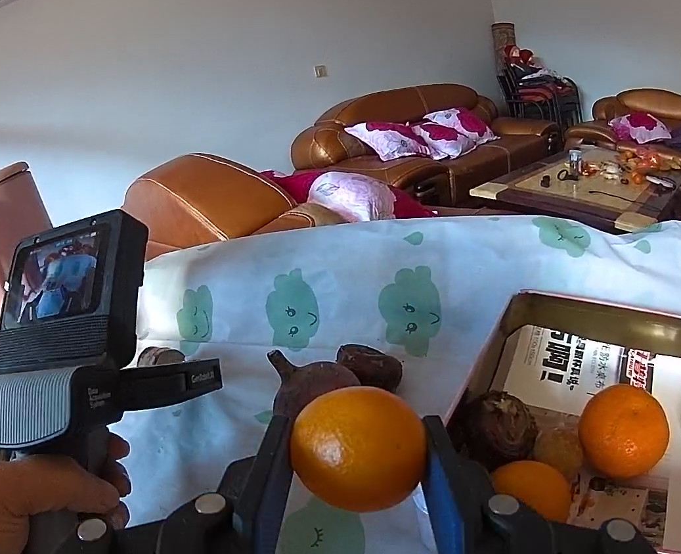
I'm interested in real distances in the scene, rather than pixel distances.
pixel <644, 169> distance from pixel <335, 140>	1.8 meters
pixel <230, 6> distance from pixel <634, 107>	3.4 meters
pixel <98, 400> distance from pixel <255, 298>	0.2 meters
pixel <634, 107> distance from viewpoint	2.7 meters
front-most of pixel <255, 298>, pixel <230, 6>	pixel <255, 298>
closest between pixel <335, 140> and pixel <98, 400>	pixel <98, 400>
